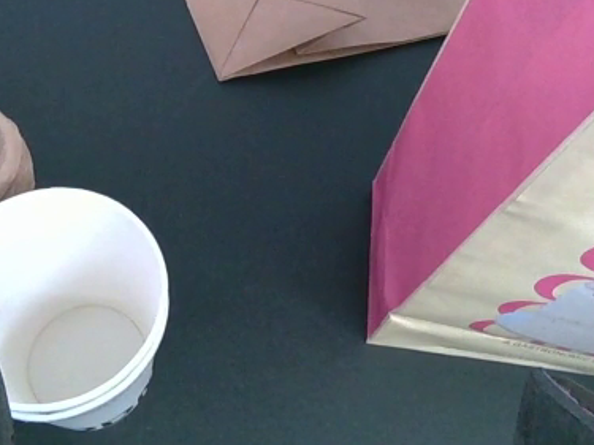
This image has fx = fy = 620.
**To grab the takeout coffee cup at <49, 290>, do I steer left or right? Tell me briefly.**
The takeout coffee cup at <49, 290>? left.

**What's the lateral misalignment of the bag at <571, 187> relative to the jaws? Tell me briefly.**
8.8 cm to the right, approximately.

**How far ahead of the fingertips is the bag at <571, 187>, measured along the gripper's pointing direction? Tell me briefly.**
Estimated 9.3 cm.

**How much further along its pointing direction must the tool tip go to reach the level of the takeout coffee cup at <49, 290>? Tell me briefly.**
Approx. 18.3 cm.

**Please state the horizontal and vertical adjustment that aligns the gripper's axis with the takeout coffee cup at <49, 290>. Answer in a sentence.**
It's 10.8 cm to the left and 10.6 cm down in the gripper's frame.

